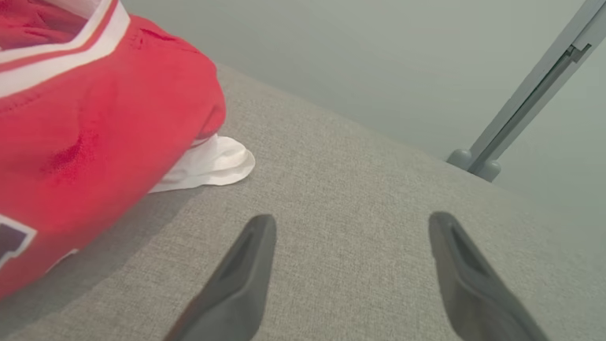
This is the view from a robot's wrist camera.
Q1. What distance is the spot at 531,38 from the camera at?
A) 581 millimeters B) 335 millimeters C) 1008 millimeters
A1. A

Q2. Am I right that the garment at pixel 14,150 is closer to the camera than the spot at 288,230, or not?
A) No B) Yes
A2. B

Q3. Find the distance between the spot at 288,230 and the garment at pixel 14,150.
A) 212 millimeters B) 136 millimeters
A3. B

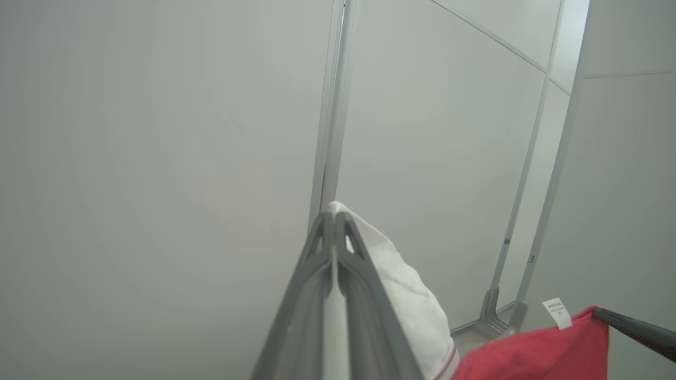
Q4. What distance is the spot at 103,225 from the camera at?
A) 1961 millimeters B) 425 millimeters C) 4214 millimeters D) 913 millimeters
A4. B

Q5. Am I right that the spot at 57,176 is closer to the camera than the spot at 459,305, or not?
A) No B) Yes
A5. B

Q6. Find the distance between the spot at 459,305 and the spot at 57,176.
A) 135 millimeters B) 1286 millimeters C) 607 millimeters D) 287 millimeters
A6. B

